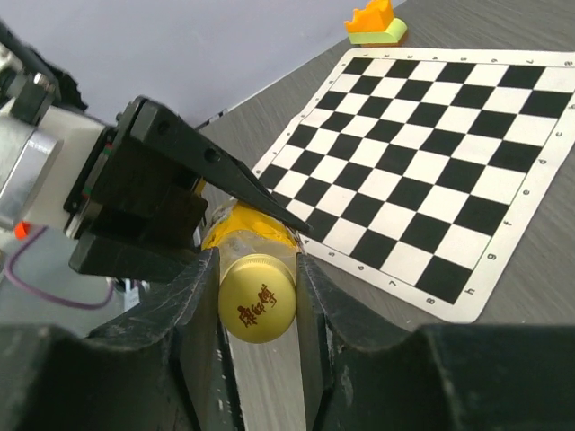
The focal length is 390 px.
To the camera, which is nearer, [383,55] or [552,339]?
[552,339]

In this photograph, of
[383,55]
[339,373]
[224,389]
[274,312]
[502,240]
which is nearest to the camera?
[339,373]

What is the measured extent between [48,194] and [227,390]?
273mm

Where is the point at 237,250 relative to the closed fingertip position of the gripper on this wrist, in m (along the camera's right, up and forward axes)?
(-0.009, 0.003, 0.008)

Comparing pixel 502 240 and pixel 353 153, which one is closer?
pixel 502 240

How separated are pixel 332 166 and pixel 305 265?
37.5 centimetres

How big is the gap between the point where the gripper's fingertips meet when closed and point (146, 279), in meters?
0.10

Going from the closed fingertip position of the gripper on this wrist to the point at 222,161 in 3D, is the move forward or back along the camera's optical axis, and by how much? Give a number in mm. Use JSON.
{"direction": "forward", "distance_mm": 71}

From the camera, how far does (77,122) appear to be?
0.614 feet

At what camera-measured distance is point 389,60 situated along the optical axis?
0.56m

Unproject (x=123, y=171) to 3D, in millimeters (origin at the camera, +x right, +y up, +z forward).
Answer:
(-87, 23, 200)

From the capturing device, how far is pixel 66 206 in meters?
0.19

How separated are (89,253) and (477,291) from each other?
301 mm

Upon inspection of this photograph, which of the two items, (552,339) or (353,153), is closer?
(552,339)

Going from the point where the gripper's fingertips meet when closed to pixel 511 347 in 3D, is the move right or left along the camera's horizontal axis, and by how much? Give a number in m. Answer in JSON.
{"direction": "right", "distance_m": 0.031}

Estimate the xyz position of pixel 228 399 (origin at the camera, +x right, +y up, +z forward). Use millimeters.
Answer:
(-58, -179, 373)

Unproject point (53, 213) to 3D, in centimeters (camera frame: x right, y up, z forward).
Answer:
(-12.0, 0.1, 19.2)

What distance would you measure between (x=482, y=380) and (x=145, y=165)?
0.21 m

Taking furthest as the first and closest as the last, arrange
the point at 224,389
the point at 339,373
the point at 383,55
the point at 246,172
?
the point at 383,55
the point at 224,389
the point at 246,172
the point at 339,373

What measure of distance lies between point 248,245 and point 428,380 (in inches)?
5.00

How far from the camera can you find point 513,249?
34.2 cm

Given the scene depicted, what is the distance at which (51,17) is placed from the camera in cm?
57.3

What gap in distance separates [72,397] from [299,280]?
0.298ft

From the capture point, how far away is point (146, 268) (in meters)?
0.21

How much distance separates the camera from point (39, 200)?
0.18 m

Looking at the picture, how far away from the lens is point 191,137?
0.21 metres

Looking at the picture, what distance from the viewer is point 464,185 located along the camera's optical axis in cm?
39.7
